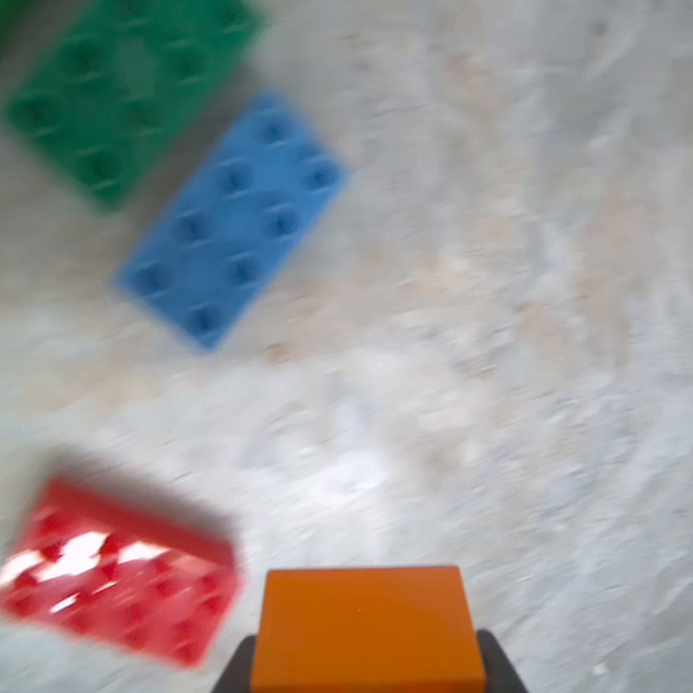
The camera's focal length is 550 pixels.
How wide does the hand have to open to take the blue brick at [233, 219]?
roughly 0.032 metres
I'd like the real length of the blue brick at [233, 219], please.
roughly 0.062 metres
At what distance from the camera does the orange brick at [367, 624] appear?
roughly 0.077 metres
